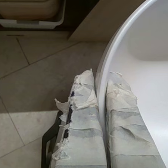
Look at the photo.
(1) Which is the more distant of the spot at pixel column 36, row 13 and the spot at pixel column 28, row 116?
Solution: The spot at pixel column 28, row 116.
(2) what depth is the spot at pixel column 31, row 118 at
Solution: 1128mm.
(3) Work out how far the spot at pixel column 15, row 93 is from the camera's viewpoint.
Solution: 1114mm.
